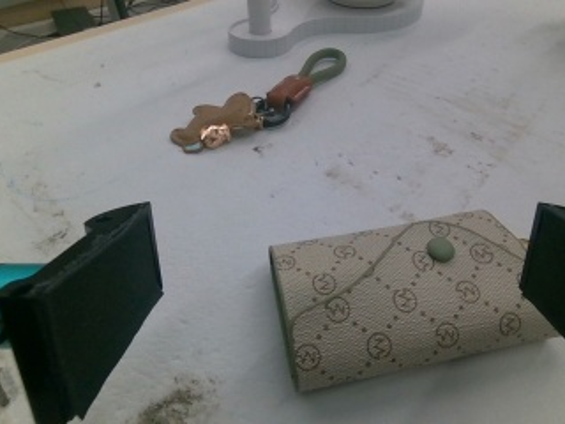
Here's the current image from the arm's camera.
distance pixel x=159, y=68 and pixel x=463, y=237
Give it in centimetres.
28.0 cm.

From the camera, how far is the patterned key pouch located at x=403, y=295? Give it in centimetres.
13.3 cm.

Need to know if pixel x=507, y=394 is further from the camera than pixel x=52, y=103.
No.

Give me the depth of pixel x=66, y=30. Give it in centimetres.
188.1 cm.

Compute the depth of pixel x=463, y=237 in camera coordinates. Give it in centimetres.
14.9 cm.

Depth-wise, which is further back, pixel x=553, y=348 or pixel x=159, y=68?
Pixel x=159, y=68.

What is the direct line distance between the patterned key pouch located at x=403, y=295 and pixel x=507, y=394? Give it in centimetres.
5.6 cm.

